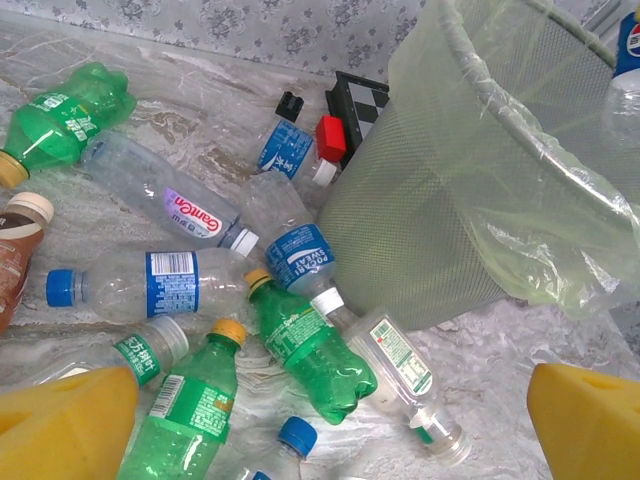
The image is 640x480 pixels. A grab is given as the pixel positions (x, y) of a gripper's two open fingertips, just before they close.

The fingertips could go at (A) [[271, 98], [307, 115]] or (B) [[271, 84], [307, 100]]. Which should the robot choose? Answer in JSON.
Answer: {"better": "A", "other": "misses"}

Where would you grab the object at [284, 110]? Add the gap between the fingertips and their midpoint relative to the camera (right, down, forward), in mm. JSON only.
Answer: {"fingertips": [[271, 101], [304, 118]], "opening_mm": 52, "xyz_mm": [-53, -189, 566]}

